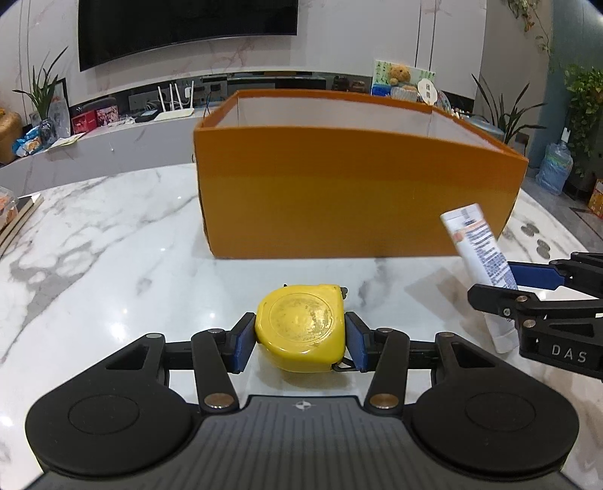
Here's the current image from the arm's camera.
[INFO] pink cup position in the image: Not in view.
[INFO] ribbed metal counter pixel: No ribbed metal counter in view.
[INFO] tube (x, y): (480, 261)
[INFO] the yellow tape measure width (real): 4.3 centimetres.
